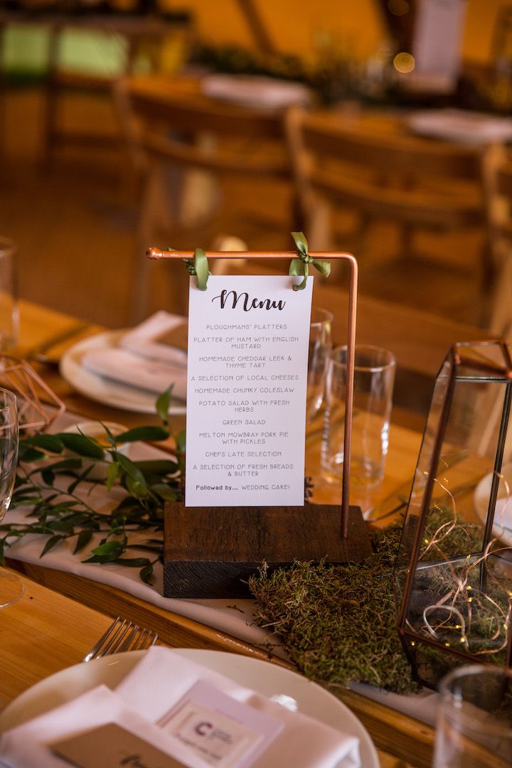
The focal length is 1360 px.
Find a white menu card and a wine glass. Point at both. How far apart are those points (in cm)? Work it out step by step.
White menu card: pixel (247, 392), depth ~ 108.8 cm
Wine glass: pixel (318, 361), depth ~ 128.4 cm
Offset in the image plane ~ 7.1 cm
Depth offset = 128.4 - 108.8 = 19.6 cm
Straight-line distance = sqrt(offset in the image plane**2 + depth offset**2) = sqrt(7.1**2 + 19.6**2) = 20.8 cm
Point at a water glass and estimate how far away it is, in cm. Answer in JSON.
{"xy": [363, 415], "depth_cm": 133.2}
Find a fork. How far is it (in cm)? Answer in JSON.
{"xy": [122, 639], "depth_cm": 103.5}
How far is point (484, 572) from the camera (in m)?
1.047
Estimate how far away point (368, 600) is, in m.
1.059
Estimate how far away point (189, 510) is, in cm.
112.2
